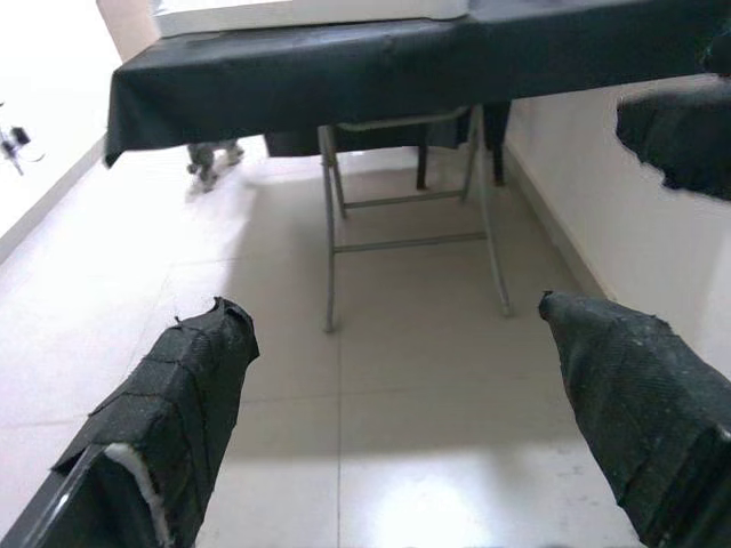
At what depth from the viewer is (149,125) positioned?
59.6 centimetres

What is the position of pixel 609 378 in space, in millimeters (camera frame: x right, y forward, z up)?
(42, 80, -18)

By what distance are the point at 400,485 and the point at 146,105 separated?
72.6cm

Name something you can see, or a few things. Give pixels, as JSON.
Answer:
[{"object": "metal folding legs", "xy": [332, 247]}]

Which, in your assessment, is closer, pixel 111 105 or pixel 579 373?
pixel 579 373

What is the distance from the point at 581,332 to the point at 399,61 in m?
0.539

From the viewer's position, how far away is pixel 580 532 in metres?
0.756

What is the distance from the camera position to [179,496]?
0.227 ft

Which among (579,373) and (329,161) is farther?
(329,161)

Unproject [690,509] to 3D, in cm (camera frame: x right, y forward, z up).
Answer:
(4.5, 6.4, -3.3)

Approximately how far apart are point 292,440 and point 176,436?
884mm

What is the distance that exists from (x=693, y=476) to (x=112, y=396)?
0.277 ft

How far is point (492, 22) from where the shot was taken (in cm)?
53.8

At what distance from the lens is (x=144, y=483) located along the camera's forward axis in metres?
0.062

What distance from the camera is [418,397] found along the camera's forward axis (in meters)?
0.940

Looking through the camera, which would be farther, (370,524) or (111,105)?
(370,524)

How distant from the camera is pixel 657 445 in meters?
0.068

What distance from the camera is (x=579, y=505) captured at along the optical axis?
78.3cm
